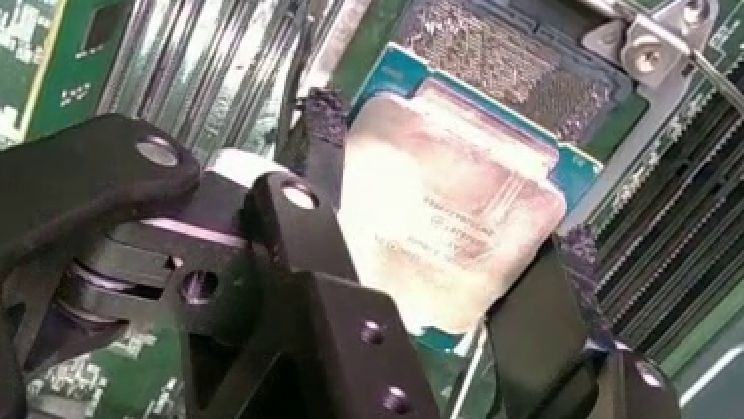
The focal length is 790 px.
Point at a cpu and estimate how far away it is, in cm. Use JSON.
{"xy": [459, 235], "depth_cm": 14.5}
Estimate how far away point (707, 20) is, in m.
0.16
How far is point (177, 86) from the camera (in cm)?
17.6
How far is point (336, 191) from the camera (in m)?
0.12
